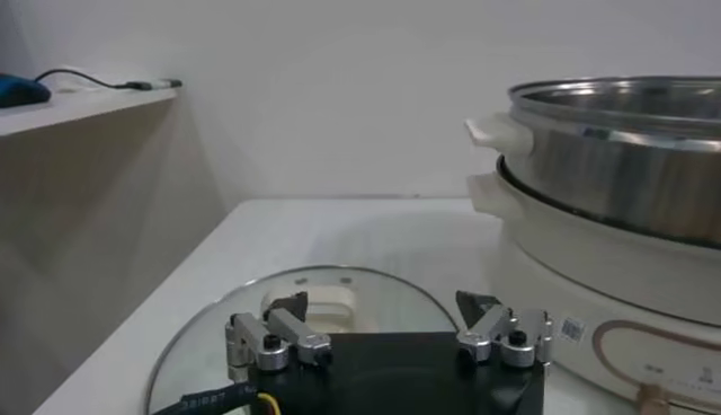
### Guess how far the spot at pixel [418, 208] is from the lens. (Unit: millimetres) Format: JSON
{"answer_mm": 644}

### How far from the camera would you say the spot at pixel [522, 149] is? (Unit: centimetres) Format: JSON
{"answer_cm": 29.8}

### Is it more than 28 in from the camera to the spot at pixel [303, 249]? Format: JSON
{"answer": false}

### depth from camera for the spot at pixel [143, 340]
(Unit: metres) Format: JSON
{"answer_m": 0.373}

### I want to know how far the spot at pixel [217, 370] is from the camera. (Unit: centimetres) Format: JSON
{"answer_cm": 33.2}

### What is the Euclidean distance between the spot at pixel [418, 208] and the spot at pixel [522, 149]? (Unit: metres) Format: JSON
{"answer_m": 0.351}

